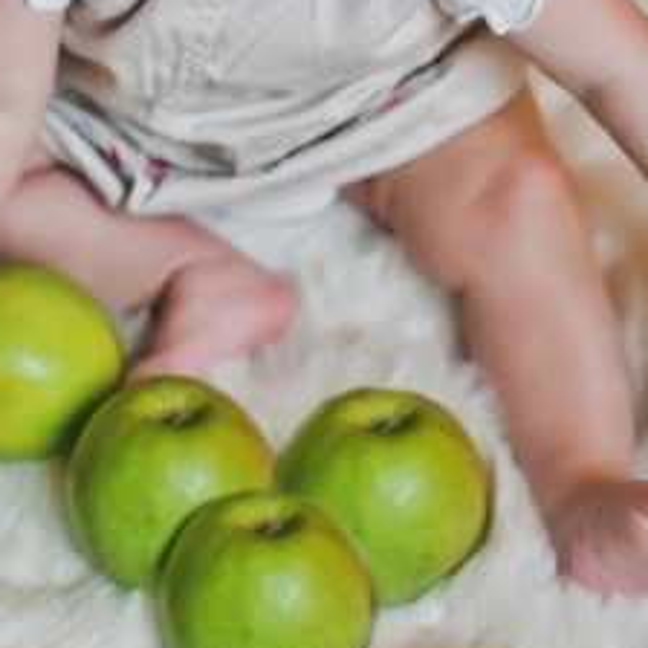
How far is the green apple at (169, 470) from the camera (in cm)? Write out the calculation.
Endpoints: (78, 545), (242, 409)
Actual size ≈ 10.0 cm
Apparent size = sqrt((242 - 78)^2 + (545 - 409)^2) = 213 px
Focal length ≈ 2700 px
Distance from the camera = focal length * actual size / apparent size = 2700 * 10.0 / 213 = 126.8 cm
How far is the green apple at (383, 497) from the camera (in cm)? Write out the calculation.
Endpoints: (319, 406), (458, 569)
Actual size ≈ 10.1 cm
Apparent size = sqrt((458 - 319)^2 + (569 - 406)^2) = 214 px
Distance from the camera = focal length * actual size / apparent size = 2700 * 10.1 / 214 = 127.4 cm
